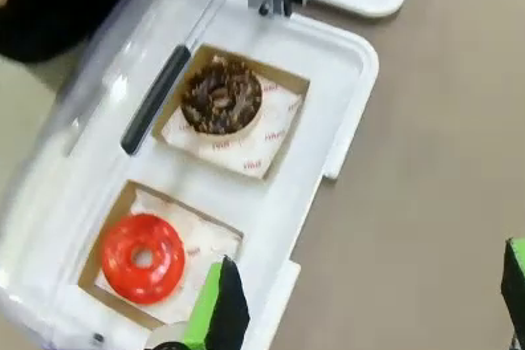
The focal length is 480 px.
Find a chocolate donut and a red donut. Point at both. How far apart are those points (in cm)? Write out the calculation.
Chocolate donut: at (222, 96), depth ≈ 53.5 cm
Red donut: at (145, 233), depth ≈ 45.8 cm
Offset across the image ≈ 15.9 cm
Depth offset = 53.5 − 45.8 = 7.7 cm
Total distance = √(offset across the image² + depth offset²) = √(15.9² + 7.7²) = 17.7 cm
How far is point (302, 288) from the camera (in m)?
0.48
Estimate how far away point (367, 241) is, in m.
0.51
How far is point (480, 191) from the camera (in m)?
0.54
